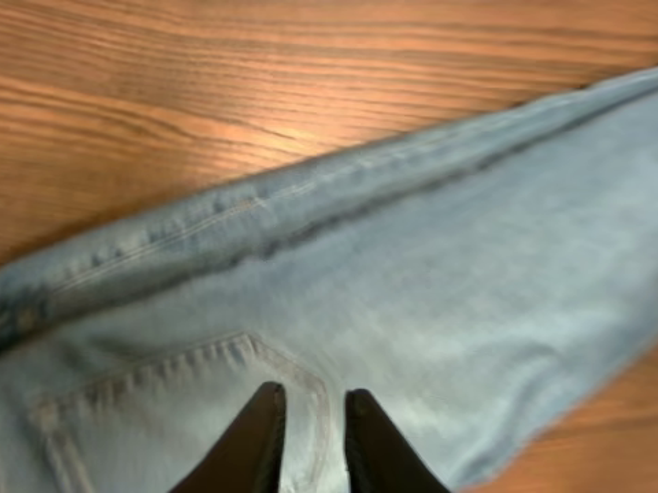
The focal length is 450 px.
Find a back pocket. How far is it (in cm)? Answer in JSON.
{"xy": [132, 425], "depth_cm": 26.8}
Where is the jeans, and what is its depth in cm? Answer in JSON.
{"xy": [451, 267], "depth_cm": 30.9}
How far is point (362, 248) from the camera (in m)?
0.29
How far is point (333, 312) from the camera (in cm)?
29.5
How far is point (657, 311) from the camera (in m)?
0.36
